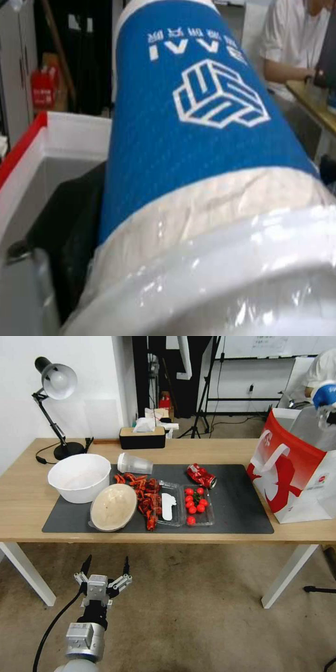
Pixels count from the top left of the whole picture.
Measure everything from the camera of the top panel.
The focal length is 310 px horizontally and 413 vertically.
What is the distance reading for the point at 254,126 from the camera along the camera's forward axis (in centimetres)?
8.7

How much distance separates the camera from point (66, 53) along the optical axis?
255.0cm

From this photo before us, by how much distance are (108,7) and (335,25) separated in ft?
5.95

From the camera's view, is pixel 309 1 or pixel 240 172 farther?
pixel 309 1

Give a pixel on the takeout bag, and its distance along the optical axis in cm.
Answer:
(49, 138), 27.2 cm

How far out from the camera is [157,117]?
9.4 centimetres

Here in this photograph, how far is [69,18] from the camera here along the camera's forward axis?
2440 mm

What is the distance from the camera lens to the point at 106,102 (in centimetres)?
275.4

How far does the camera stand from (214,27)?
13.1 centimetres

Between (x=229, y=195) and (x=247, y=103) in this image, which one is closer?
(x=229, y=195)

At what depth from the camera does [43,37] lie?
2.51m

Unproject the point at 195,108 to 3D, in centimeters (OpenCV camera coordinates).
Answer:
(0.8, -1.3, 9.2)

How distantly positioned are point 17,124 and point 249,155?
2.05m

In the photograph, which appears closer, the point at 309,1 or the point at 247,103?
the point at 247,103

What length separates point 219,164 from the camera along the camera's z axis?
0.252 ft

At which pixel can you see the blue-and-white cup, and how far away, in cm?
(197, 138), 8.4 cm

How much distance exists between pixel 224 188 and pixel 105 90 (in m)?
2.73

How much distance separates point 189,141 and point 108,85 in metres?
2.70

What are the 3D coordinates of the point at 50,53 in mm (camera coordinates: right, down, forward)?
(-921, -680, 2568)
